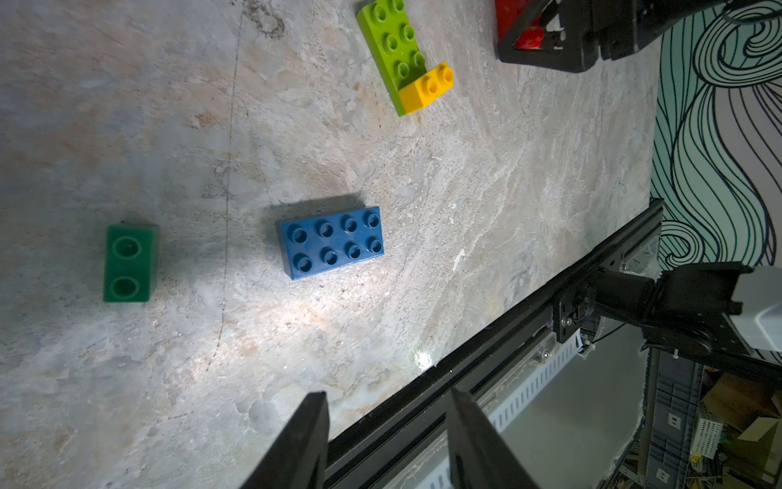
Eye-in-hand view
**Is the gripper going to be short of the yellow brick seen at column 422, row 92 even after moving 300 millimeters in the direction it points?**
No

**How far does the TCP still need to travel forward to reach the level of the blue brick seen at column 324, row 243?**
3.4 inches

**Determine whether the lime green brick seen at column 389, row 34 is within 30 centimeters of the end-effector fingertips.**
Yes

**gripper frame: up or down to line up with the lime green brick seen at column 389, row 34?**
Up

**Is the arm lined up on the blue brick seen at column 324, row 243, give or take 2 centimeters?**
No

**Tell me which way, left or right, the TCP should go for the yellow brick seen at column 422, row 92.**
Right

